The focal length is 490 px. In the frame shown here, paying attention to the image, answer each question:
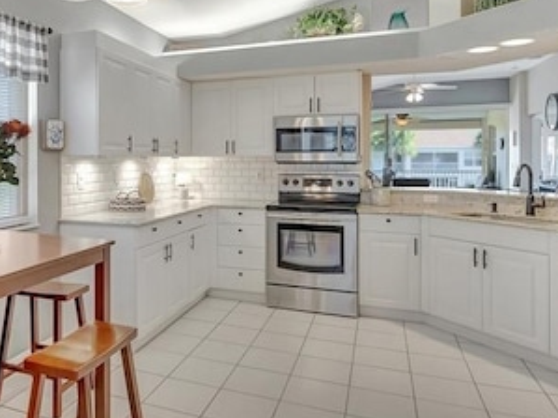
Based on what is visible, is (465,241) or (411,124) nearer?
(465,241)

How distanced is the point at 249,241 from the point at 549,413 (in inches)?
96.4

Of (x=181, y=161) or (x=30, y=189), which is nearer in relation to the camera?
(x=30, y=189)

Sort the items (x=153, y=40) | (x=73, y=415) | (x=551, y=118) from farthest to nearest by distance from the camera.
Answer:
(x=551, y=118) → (x=153, y=40) → (x=73, y=415)

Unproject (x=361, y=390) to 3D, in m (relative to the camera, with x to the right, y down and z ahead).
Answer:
(0.42, 1.04, 3.14)

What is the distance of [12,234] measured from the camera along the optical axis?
2438 millimetres

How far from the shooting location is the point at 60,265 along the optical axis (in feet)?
6.46

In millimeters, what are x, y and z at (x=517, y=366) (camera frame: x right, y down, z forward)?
(1458, 989, 3726)

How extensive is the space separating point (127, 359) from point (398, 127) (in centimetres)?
812

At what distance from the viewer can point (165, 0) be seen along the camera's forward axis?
4070 millimetres

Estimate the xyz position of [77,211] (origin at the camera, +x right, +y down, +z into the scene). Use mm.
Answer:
(-1567, 27, 3543)

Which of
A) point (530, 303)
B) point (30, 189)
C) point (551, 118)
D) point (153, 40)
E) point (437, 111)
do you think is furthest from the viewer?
point (437, 111)

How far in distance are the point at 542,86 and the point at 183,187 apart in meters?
5.89

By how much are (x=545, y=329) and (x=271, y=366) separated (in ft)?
5.70

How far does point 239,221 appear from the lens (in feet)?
15.5

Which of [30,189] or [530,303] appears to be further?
[530,303]

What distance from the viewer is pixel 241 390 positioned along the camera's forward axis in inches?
117

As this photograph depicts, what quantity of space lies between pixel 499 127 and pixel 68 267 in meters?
9.67

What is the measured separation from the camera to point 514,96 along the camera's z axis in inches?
365

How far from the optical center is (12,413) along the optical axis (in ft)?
8.05

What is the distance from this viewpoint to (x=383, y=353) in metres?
3.76

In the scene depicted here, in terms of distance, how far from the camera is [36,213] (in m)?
3.09

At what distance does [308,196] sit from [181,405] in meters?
2.66
